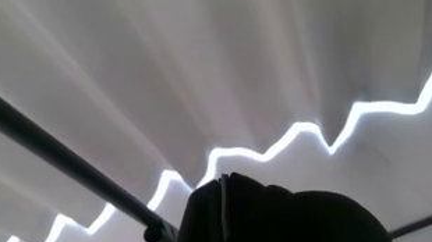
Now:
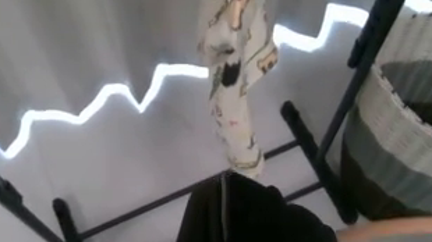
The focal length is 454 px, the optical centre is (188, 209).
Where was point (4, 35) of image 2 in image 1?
[200, 88]
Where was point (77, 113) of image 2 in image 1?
[263, 151]
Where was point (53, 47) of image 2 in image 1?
[244, 94]
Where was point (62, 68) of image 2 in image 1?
[251, 111]
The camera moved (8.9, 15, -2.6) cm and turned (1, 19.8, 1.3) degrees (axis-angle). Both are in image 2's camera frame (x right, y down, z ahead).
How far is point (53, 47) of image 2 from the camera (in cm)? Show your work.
Match in image 1: (244, 94)
Lens distortion: small
With the camera's turn undone = (244, 94) rotated by (-1, -19.8, -1.3) degrees = (83, 101)
Parallax in y = 101 − 47 = 54 px
Pixels from centre = 101 − 209 = -108 px
Depth = (focal length × move down − pixels from centre × move ahead) ÷ parallax = (454 × 15 − (-108) × (-2.6)) ÷ 54 = (6810 − 280.8) ÷ 54 = 6529.2 ÷ 54 = 120.9 cm
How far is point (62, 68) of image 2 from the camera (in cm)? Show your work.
Match in image 1: (251, 111)
Lens distortion: small
With the camera's turn undone = (251, 111) rotated by (-1, -19.8, -1.3) degrees = (90, 119)
Parallax in y = 119 − 68 = 51 px
Pixels from centre = 119 − 209 = -90 px
Depth = (focal length × move down − pixels from centre × move ahead) ÷ parallax = (454 × 15 − (-90) × (-2.6)) ÷ 51 = (6810 − 234) ÷ 51 = 6576 ÷ 51 = 128.9 cm
